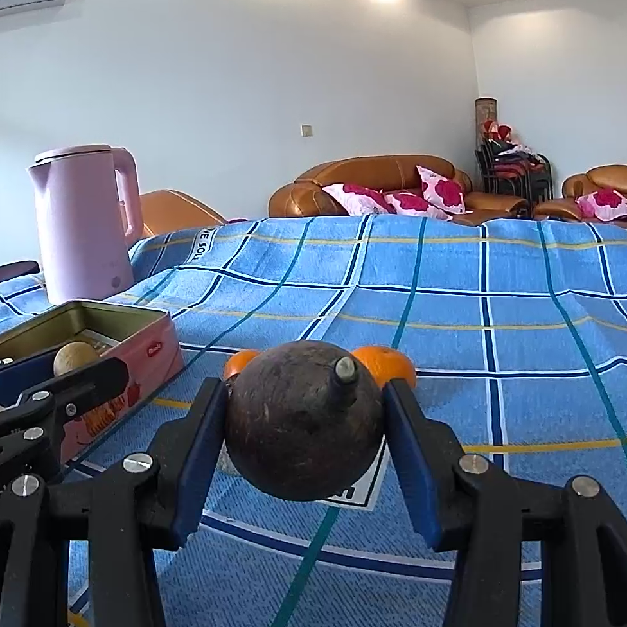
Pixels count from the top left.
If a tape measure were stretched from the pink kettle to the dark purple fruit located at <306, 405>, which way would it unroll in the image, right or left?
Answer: Right
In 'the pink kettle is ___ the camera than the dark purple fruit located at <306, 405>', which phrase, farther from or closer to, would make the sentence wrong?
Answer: Closer to
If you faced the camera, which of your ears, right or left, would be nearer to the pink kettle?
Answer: Right
